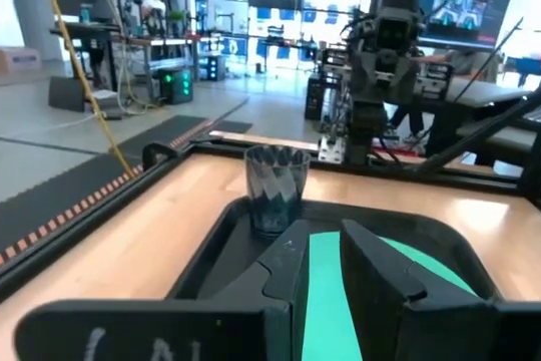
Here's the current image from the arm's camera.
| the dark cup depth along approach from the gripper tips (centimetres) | 31.5 |
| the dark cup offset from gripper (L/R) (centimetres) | 4.4 left |
